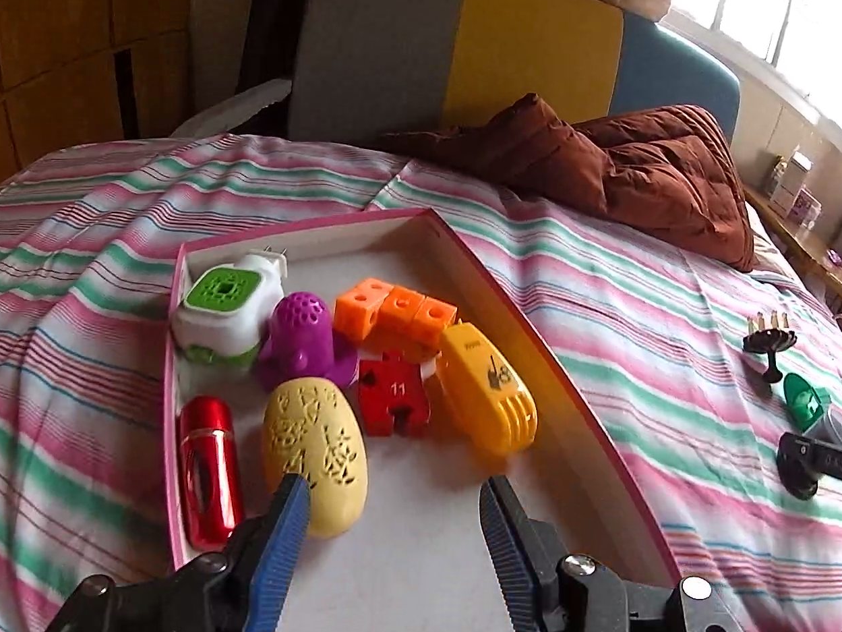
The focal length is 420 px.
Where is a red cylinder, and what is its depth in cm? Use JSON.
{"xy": [207, 467], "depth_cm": 15.6}
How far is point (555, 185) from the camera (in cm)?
38.5
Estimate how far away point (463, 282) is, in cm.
27.2
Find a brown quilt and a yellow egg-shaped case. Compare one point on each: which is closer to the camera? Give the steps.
Brown quilt: pixel (656, 172), depth ≈ 39.1 cm
Yellow egg-shaped case: pixel (312, 437), depth ≈ 16.3 cm
Depths: 16.3 < 39.1
Answer: yellow egg-shaped case
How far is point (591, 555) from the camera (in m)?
0.164
